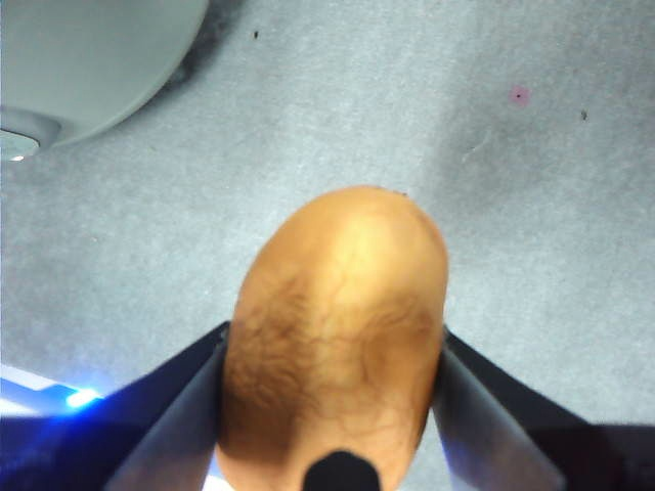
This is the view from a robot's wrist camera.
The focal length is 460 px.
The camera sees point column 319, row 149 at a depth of 287 mm.
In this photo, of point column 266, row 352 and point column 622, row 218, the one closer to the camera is point column 266, row 352.
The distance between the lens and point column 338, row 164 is 286 mm.
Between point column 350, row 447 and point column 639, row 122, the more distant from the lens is point column 639, row 122.
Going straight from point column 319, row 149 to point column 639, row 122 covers 183 mm.
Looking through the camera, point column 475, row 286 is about 281 mm away.
